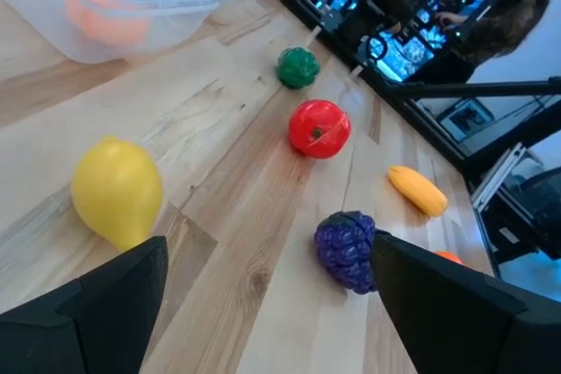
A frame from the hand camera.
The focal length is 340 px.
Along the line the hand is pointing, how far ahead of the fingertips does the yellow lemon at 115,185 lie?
Projected onto the approach axis, the distance from the fingertips to the yellow lemon at 115,185 comes to 4.6 centimeters.
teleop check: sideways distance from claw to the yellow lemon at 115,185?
The left-right offset of the yellow lemon at 115,185 with respect to the end effector is 6.4 centimeters to the left.
